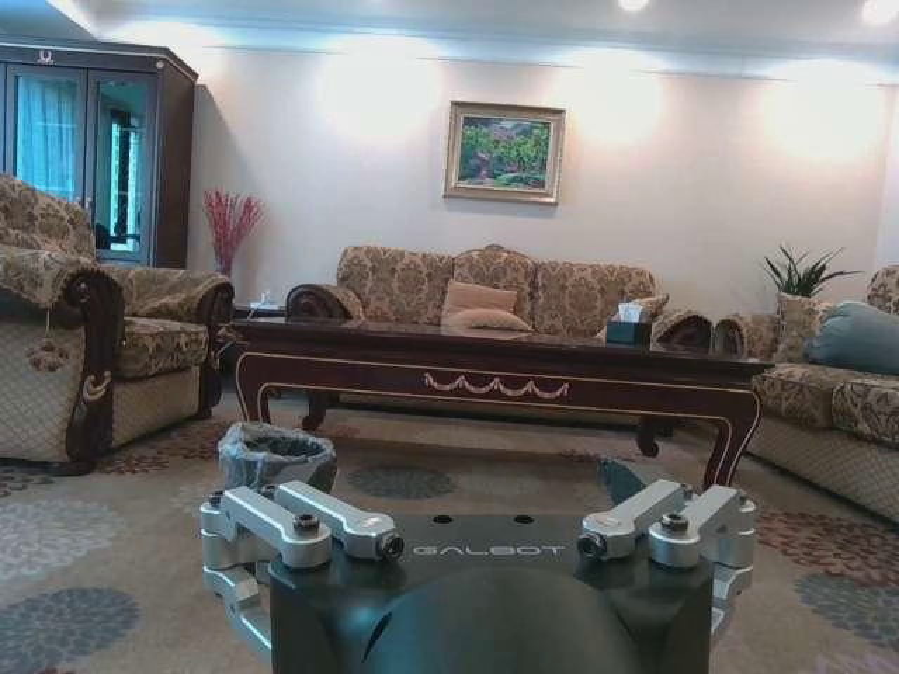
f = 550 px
Prompt: How far do you reckon the white tissue seen at (628,312) is from the trash bin seen at (260,455)?
Response: about 1.48m

Prompt: Farther one, the framed painting seen at (503,155) or the white tissue seen at (628,312)?
Response: the framed painting

Prompt: With the gripper opened to 0.31m, will the framed painting seen at (503,155) fit between the fingers? (yes/no)
Response: no

